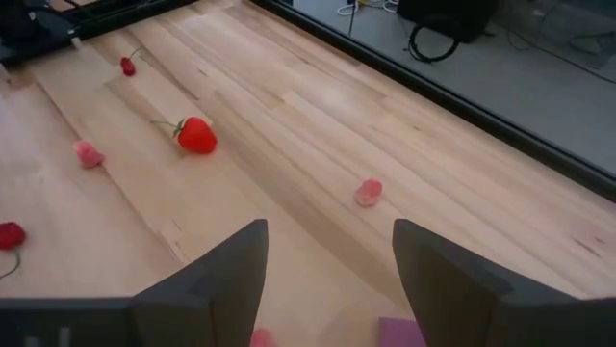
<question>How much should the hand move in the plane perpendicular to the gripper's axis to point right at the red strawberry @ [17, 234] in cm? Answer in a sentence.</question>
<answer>To face the red strawberry @ [17, 234] head-on, the hand should translate 28.1 centimeters left and 9.9 centimeters down.</answer>
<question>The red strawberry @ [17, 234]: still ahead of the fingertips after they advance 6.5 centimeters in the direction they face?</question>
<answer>Yes.</answer>
